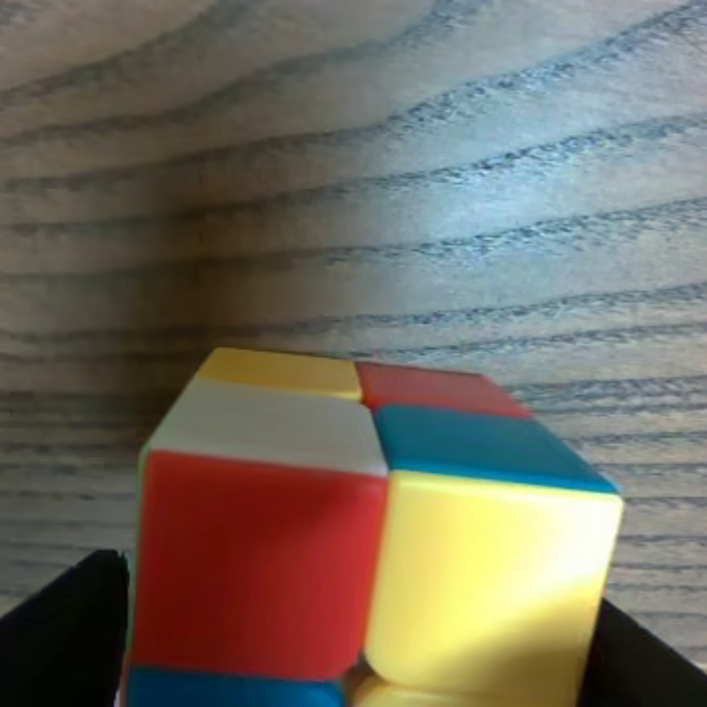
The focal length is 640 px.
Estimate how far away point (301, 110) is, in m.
0.108
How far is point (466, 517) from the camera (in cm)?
6.7
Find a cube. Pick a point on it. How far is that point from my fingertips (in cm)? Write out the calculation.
Where the fingertips would meet: pixel (321, 581), depth ≈ 9.5 cm
Cube: pixel (505, 511), depth ≈ 6.7 cm
Ahead = object depth − fingertip depth = 6.7 − 9.5 = -2.8 cm
Right of the fingertips ≈ 2.0 cm
Down from the fingertips ≈ -1.7 cm
Straight-line distance = √(ahead² + right² + down²) = √((-2.8)² + 2.0² + (-1.7)²) = 3.8 cm
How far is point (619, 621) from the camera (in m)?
0.072
